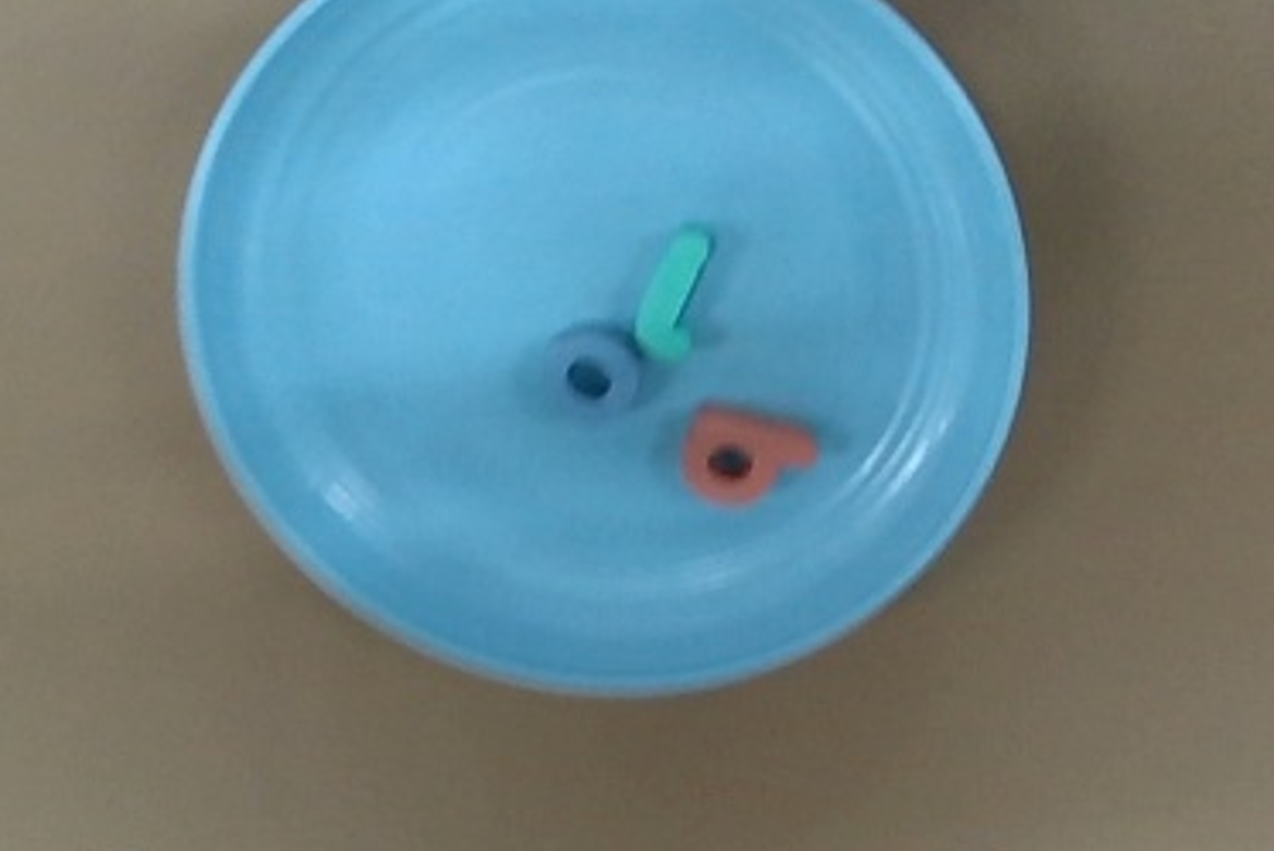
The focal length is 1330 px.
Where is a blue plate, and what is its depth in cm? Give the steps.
Pixel: (455, 169)
Opposite edges: (182, 293), (1026, 293)
Size in the image = 1026 - 182 = 844 px
Physical size ~ 19.4 cm
Distance from the camera = focal length * physical size / size in the image = 1330 * 19.4 / 844 = 30.6 cm
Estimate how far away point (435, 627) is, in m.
0.346
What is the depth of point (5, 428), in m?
0.356
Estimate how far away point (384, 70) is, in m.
0.302
